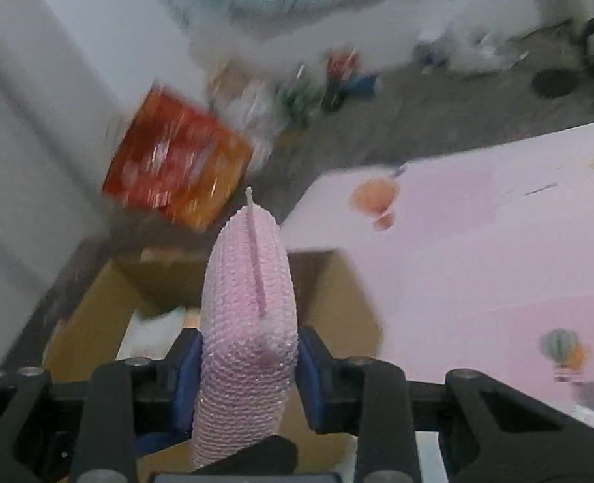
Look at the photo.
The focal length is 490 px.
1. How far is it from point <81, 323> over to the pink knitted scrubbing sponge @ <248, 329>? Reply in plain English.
Measured point to point, point <81, 323> and the pink knitted scrubbing sponge @ <248, 329> are 0.441 m apart.
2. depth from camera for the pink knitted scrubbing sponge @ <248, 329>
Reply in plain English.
The distance between the lens and the pink knitted scrubbing sponge @ <248, 329> is 0.119 m.
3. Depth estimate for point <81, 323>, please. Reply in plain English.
From the lens, point <81, 323> is about 0.492 m away.
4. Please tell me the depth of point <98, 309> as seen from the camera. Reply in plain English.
Point <98, 309> is at a depth of 0.511 m.
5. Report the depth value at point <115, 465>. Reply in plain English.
Point <115, 465> appears at a camera distance of 0.059 m.
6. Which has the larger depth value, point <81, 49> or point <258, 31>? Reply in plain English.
Out of point <81, 49> and point <258, 31>, the one further from the camera is point <258, 31>.
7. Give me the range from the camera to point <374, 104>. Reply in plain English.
The range from the camera to point <374, 104> is 1.629 m.
